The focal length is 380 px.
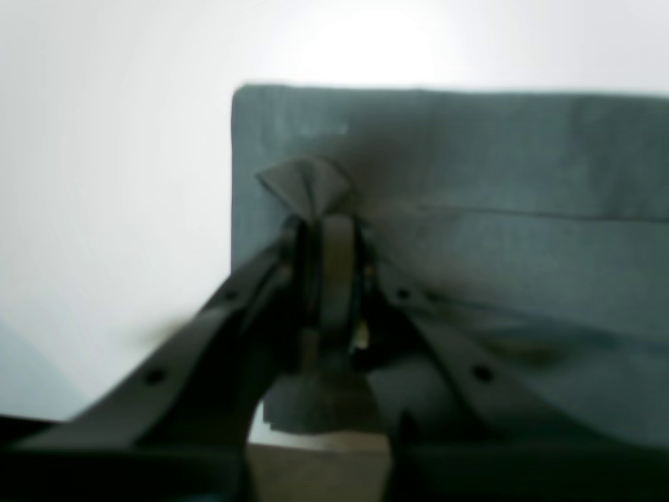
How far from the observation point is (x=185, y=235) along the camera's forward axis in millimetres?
177

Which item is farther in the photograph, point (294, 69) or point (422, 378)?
point (294, 69)

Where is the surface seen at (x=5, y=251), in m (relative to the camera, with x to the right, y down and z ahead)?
(-0.168, 0.000, 0.187)

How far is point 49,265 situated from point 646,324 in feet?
0.899

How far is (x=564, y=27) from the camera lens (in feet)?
0.457

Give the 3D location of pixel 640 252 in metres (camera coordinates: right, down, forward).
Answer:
(0.117, 0.001, 0.147)

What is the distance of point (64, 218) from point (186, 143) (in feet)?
0.246

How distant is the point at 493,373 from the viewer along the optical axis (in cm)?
6.7

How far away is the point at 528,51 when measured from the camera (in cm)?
14.2

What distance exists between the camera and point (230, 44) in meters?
0.149

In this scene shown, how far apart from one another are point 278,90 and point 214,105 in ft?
0.096

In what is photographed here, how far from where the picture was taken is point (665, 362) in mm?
159

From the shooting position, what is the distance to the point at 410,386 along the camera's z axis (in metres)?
0.082

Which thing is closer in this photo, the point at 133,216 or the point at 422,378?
the point at 422,378

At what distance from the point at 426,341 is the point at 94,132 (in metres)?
0.169

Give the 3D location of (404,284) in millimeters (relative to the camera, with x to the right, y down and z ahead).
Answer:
(17, 8, 94)

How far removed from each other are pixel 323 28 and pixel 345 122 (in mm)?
39

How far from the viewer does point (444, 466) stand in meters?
0.041

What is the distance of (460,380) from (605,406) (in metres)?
0.148

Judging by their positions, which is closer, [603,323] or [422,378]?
[422,378]

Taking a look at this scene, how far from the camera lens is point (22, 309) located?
0.198m
